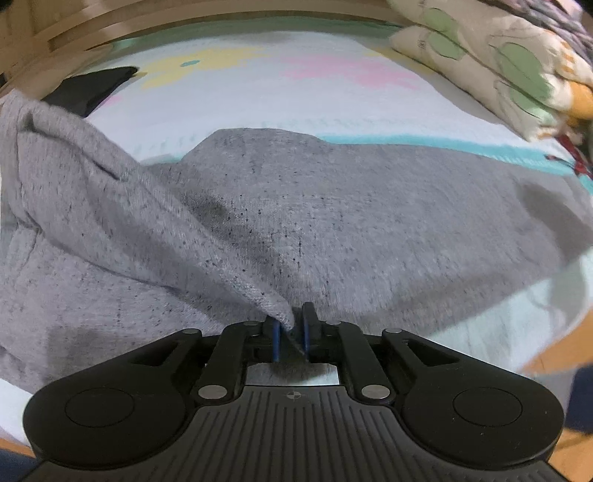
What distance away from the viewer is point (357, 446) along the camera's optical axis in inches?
1.77

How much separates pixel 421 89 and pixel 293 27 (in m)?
0.616

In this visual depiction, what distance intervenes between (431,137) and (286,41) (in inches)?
21.96

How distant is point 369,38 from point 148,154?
35.42 inches

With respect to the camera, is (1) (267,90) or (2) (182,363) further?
(1) (267,90)

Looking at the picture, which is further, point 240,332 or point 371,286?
point 371,286

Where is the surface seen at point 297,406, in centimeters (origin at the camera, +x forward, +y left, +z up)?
(5.8, 0.0, -3.6)

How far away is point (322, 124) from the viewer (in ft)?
1.056

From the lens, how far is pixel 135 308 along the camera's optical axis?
0.148 metres

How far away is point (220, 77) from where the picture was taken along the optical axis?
423mm

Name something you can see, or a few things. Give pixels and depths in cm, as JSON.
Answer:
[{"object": "pastel patterned bed cover", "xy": [296, 85], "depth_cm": 39.9}, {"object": "dark cloth", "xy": [92, 88], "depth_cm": 38.2}]

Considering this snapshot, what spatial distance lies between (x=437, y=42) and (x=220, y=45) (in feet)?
1.910

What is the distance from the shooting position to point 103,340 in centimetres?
13.4

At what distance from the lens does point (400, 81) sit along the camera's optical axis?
18.32 inches

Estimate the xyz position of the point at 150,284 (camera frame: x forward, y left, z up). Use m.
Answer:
(0.156, 0.092, -0.019)

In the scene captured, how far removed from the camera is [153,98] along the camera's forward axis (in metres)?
0.378

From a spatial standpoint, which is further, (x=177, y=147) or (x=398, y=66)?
(x=398, y=66)

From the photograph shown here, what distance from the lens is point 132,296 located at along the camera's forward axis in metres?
0.152
